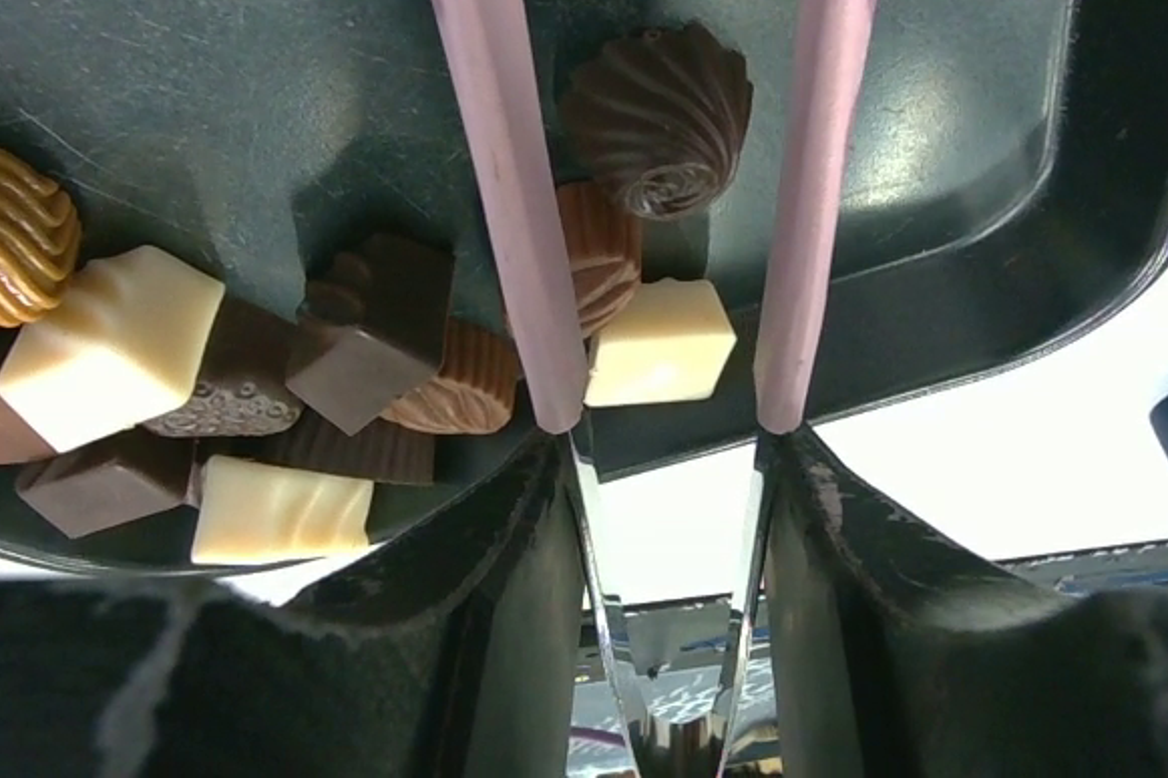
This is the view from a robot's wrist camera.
Report the depth value at the black rimmed tray.
1: 7.6 centimeters
2: 10.8 centimeters
2
i need the depth for the cream-white chocolate located at 99,366
1: 13.1 centimeters
2: 6.1 centimeters
1
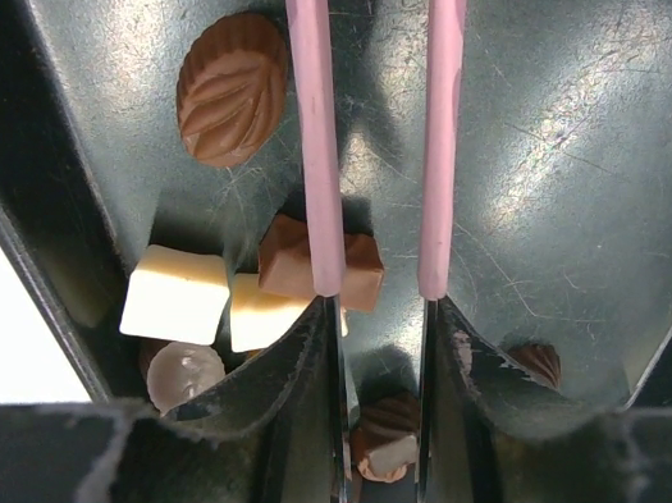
Report the depth value at the brown chocolate located at 232,78.
1: 12.1 centimeters
2: 6.1 centimeters
1
